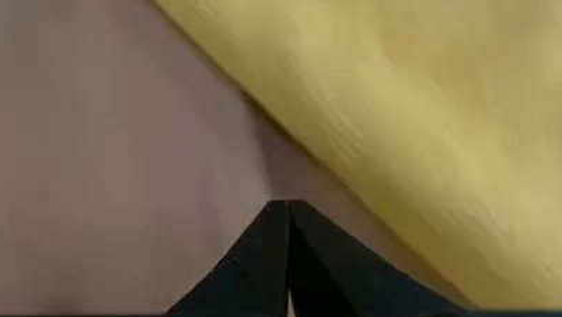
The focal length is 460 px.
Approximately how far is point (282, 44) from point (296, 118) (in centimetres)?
2.5

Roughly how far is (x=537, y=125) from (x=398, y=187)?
43 mm

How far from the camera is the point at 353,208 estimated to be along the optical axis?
0.418ft

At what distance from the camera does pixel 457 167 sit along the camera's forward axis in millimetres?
128

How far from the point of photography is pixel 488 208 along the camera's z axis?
0.12 meters

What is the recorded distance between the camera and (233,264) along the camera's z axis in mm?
73

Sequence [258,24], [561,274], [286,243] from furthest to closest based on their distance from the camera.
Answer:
1. [258,24]
2. [561,274]
3. [286,243]

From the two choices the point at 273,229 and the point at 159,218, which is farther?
the point at 159,218

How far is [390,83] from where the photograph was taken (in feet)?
0.44

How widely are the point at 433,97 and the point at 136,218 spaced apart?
3.64 inches

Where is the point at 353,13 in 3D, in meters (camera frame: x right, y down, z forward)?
(0.022, -0.045, 0.142)

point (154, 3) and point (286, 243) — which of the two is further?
point (154, 3)

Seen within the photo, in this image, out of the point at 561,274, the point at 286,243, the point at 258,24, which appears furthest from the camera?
the point at 258,24

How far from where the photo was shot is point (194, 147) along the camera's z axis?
0.439 ft

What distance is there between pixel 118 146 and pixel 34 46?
0.160ft

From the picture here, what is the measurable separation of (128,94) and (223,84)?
3.0 centimetres

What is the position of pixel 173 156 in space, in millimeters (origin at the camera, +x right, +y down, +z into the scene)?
(-32, -1, 133)

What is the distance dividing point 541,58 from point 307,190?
0.08 meters

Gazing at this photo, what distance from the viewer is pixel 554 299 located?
0.12 m

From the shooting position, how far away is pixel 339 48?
13.8 cm

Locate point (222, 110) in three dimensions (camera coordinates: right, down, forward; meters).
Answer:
(-0.018, -0.015, 0.136)

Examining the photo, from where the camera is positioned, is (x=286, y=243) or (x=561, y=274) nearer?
(x=286, y=243)

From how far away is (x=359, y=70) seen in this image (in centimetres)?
13.6
